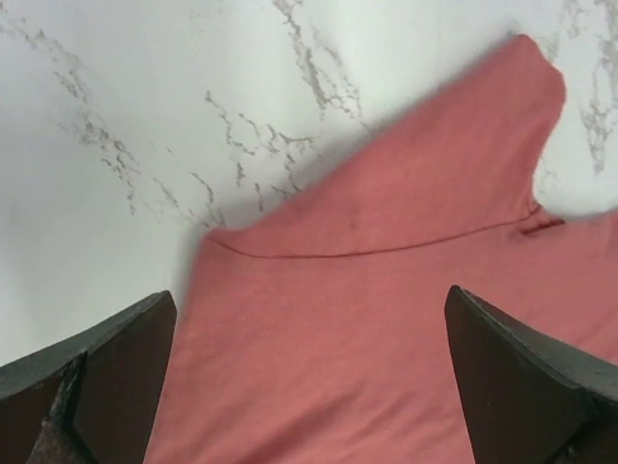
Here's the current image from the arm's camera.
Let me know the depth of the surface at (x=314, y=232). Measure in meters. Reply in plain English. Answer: Looking through the camera, the surface at (x=314, y=232) is about 0.228 m away.
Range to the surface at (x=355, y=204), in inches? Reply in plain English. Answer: From the viewpoint of this photo, the surface at (x=355, y=204) is 9.4 in away.
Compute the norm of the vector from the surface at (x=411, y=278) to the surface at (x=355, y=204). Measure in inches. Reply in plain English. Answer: Taking depth into account, the surface at (x=411, y=278) and the surface at (x=355, y=204) are 2.2 in apart.
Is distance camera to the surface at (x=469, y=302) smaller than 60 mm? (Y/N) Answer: N
